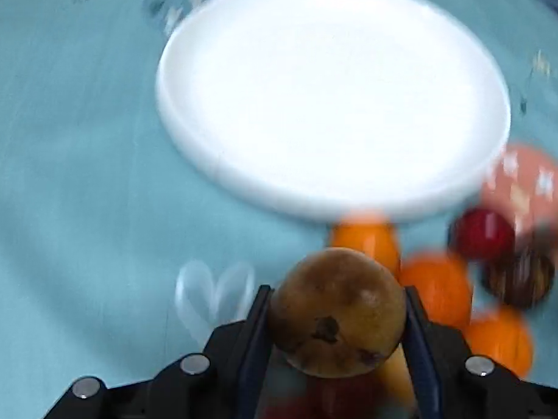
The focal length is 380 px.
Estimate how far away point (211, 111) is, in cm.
23.7
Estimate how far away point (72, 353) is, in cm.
15.2
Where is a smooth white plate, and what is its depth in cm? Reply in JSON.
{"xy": [323, 96], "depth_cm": 26.5}
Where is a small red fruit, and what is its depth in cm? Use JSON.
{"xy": [482, 233], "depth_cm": 19.9}
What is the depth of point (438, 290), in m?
0.17
